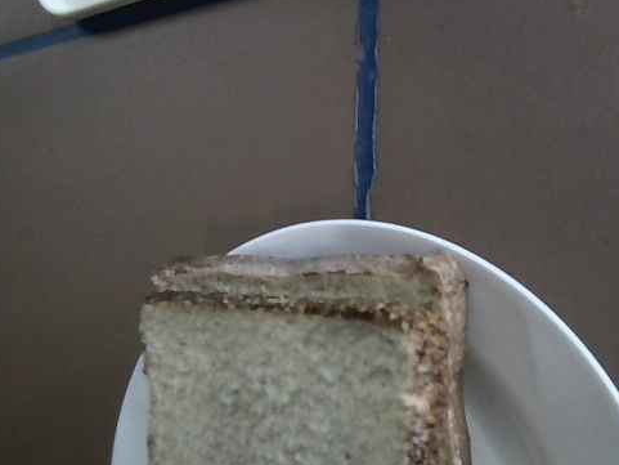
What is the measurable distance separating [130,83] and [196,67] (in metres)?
0.046

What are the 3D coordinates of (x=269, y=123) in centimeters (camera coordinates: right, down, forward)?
(-1.8, -4.9, 26.7)

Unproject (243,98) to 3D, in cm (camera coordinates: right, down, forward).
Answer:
(-3.0, -6.2, 27.7)

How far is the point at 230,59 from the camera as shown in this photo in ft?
0.931

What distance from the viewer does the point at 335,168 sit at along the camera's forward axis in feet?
0.810

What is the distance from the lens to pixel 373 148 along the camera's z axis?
23.9 cm

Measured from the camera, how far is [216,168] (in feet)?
0.919

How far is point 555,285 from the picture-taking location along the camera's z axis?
0.644 feet

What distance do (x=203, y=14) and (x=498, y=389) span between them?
22.1cm

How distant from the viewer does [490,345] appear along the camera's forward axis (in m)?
0.199

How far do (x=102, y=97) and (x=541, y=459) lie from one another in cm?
27.6

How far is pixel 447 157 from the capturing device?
0.729ft

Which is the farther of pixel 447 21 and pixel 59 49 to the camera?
pixel 59 49

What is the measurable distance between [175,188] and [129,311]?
6.5 centimetres

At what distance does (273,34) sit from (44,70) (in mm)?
165

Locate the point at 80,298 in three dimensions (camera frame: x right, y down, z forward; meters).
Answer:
(-0.119, 0.034, 0.318)

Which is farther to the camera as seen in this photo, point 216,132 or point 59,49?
point 59,49

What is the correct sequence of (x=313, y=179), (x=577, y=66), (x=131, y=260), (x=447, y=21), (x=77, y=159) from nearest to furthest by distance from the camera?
(x=577, y=66), (x=447, y=21), (x=313, y=179), (x=131, y=260), (x=77, y=159)

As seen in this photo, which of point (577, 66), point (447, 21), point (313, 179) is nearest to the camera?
point (577, 66)

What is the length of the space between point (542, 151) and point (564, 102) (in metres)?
0.018

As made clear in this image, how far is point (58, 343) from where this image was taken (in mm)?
322

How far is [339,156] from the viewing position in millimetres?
247

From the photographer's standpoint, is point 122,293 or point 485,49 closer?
point 485,49
